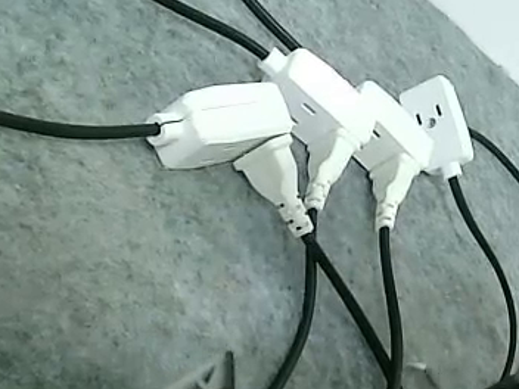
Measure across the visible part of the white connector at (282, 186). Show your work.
Physical size: about 3.9 cm
Endpoints: (259, 148), (310, 232)
Apparent size = sqrt((310 - 259)^2 + (232 - 148)^2) = 98 px
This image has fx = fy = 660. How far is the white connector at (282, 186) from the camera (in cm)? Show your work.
Depth = focal length * physical size / apparent size = 660 * 3.9 / 98 = 26.3 cm
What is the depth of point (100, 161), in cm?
21.9
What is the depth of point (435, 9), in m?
0.49
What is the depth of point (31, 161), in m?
0.20
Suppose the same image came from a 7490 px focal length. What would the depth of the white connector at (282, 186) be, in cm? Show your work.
Depth = focal length * physical size / apparent size = 7490 * 3.9 / 98 = 298.1 cm
